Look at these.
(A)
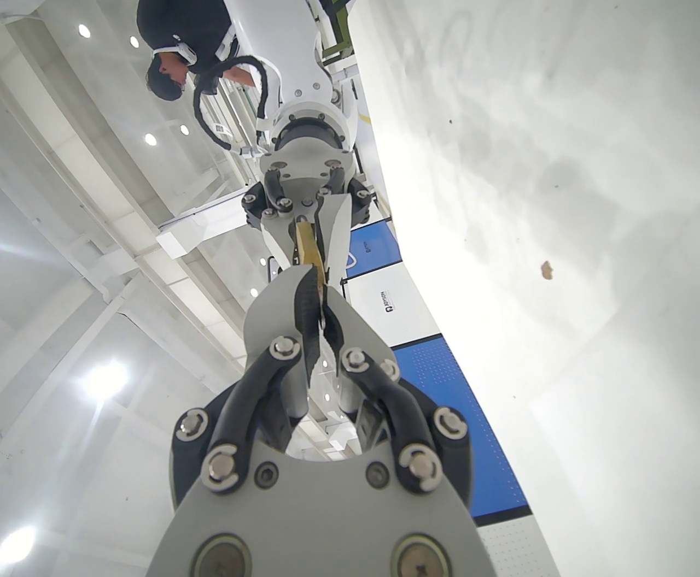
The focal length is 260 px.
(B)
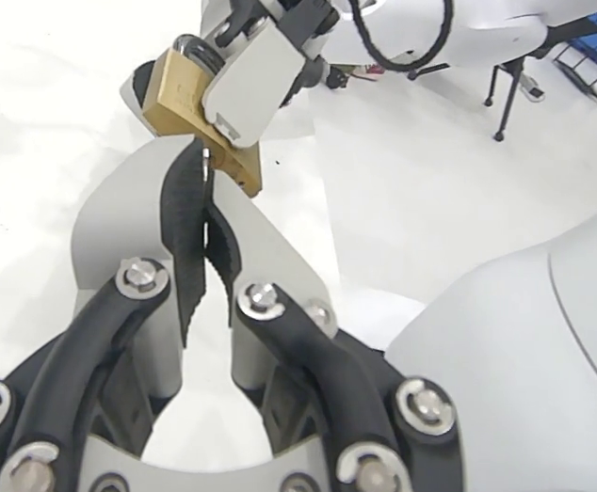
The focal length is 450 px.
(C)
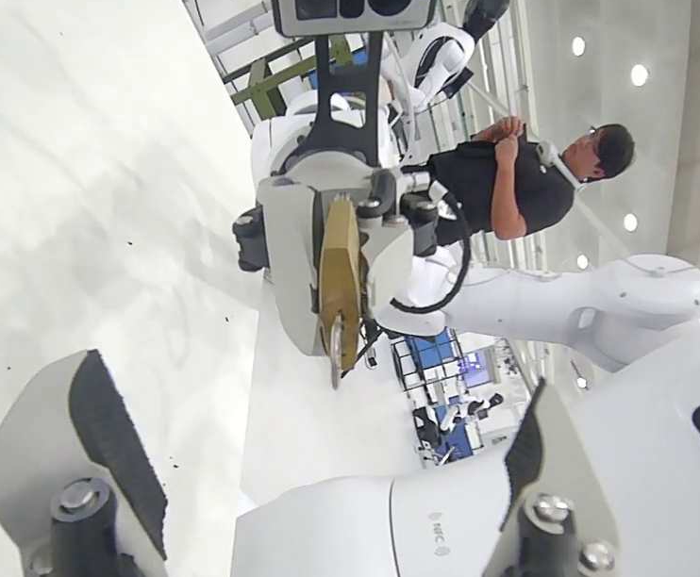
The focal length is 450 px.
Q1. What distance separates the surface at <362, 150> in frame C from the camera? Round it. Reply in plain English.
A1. The range from the camera to the surface at <362, 150> in frame C is 27 centimeters.

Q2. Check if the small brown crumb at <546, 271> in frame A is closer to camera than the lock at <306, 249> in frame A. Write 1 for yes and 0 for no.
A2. 0

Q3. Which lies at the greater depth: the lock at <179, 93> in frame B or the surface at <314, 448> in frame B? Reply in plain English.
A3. Between the lock at <179, 93> in frame B and the surface at <314, 448> in frame B, the more distant from the lens is the lock at <179, 93> in frame B.

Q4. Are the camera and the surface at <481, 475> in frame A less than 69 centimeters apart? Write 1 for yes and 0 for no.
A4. 0

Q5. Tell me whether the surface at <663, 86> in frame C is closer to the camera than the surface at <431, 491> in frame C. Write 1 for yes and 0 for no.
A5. 0

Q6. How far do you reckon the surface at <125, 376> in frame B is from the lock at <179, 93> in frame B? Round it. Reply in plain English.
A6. As the crow flies, the surface at <125, 376> in frame B to the lock at <179, 93> in frame B is 8 centimeters.

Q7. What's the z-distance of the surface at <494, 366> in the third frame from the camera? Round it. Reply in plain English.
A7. The photo places the surface at <494, 366> in the third frame at a depth of 527 centimeters.

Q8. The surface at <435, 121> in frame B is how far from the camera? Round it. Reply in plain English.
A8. The estimated depth of the surface at <435, 121> in frame B from the camera is 262 centimeters.

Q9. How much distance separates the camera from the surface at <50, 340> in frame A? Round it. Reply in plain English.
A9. From where the picture was taken, the surface at <50, 340> in frame A is about 260 centimeters away.

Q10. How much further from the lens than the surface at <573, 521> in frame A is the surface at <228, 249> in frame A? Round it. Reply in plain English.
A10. Behind the surface at <573, 521> in frame A, at a greater camera distance, sits the surface at <228, 249> in frame A, by 500 centimeters.

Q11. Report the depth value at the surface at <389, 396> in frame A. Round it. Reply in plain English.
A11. The camera depth at the surface at <389, 396> in frame A is 8 centimeters.

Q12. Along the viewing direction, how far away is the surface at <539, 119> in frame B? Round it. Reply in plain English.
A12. The surface at <539, 119> in frame B sits 386 centimeters from the camera.

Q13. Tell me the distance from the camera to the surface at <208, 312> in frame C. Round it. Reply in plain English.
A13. The camera depth at the surface at <208, 312> in frame C is 37 centimeters.

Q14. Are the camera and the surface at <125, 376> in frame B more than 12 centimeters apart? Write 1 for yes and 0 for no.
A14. 0

